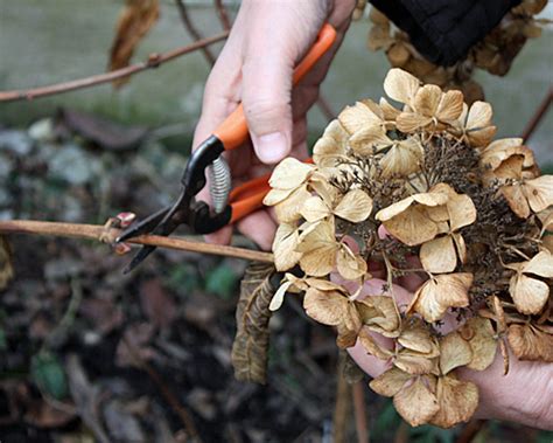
Physically, the brown papery petal @ (x=441, y=295) is about 3.2 cm in length.
Physically, the pruning shears @ (x=219, y=175) is about 18.1 cm in length.
Physically, the metal spring on shears @ (x=219, y=184) is about 3.2 cm in length.
Physically, the dried brown leaf @ (x=253, y=323) is about 6.2 cm in length.
